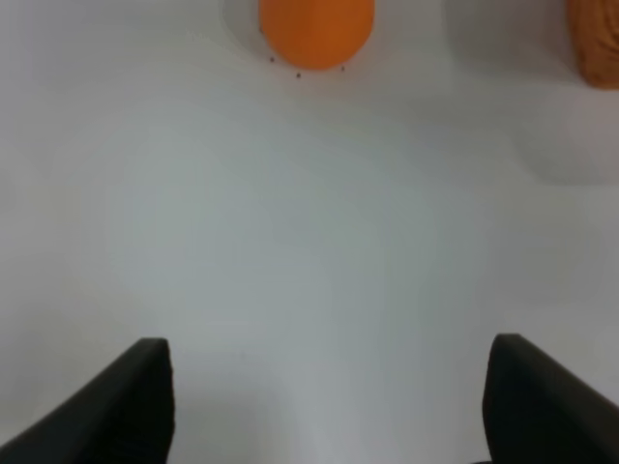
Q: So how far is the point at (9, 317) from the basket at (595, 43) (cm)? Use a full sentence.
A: The vector from the point at (9, 317) to the basket at (595, 43) has a length of 43 centimeters.
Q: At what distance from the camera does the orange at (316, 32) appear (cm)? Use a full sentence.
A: The orange at (316, 32) lies at roughly 39 centimeters from the camera.
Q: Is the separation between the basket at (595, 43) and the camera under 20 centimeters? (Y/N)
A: N
